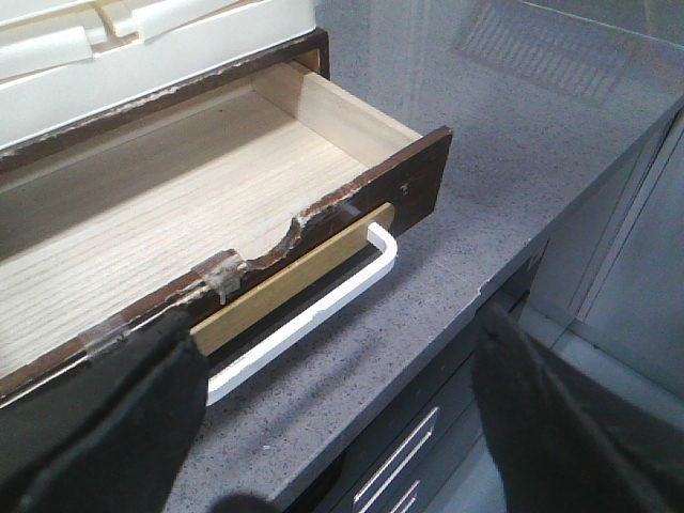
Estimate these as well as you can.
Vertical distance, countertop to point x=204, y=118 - 0.126 m
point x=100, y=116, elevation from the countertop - 0.209 m
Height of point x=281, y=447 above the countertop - 0.000 m
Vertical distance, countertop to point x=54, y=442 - 0.323 m
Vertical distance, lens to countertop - 0.388 m
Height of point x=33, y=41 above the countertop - 0.261 m
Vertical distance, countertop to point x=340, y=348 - 0.000 m
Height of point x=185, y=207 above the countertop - 0.123 m
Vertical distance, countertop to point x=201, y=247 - 0.122 m
